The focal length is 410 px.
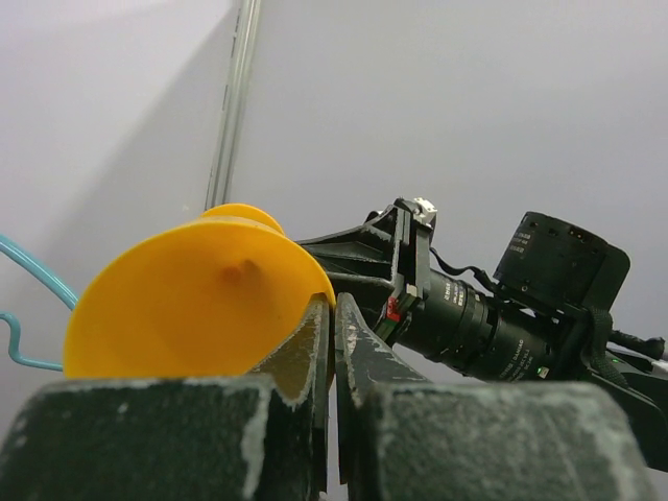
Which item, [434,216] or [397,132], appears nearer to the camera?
[434,216]

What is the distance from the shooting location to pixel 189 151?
764 mm

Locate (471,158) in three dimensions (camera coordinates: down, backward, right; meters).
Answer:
(-0.148, -0.655, 0.211)

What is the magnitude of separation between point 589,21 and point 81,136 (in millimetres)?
757

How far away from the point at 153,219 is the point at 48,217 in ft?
0.594

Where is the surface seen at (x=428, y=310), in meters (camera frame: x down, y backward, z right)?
(0.038, -0.252, 0.055)

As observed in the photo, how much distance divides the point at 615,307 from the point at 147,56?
2.648 ft

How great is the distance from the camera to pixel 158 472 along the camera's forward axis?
0.030 metres

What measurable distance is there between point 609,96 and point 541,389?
701 millimetres

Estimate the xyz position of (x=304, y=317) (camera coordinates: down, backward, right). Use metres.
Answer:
(0.020, -0.120, -0.011)

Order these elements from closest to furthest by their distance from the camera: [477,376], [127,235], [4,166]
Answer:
1. [477,376]
2. [4,166]
3. [127,235]

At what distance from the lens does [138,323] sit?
0.148 metres

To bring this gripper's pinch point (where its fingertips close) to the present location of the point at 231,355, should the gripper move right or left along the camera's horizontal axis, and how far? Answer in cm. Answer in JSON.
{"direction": "left", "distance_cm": 4.3}

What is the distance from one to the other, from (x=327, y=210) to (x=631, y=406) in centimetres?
57.8

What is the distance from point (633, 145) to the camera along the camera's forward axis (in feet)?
1.869

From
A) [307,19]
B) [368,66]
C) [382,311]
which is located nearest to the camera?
[382,311]

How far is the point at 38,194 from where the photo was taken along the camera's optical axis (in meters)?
0.539

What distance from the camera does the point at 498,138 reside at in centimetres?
63.9

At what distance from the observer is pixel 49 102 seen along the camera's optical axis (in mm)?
530

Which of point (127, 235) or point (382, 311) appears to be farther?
point (127, 235)

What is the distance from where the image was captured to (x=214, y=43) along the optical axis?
2.512 feet

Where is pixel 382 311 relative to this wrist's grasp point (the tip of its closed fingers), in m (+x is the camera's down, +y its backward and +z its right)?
(0.015, -0.080, 0.026)

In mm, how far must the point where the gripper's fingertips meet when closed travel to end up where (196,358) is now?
62

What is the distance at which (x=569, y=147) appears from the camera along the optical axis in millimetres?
600

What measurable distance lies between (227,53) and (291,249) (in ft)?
2.594

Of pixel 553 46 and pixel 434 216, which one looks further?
pixel 553 46

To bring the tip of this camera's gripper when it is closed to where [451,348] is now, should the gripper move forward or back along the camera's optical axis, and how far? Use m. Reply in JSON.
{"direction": "forward", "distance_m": 0.109}
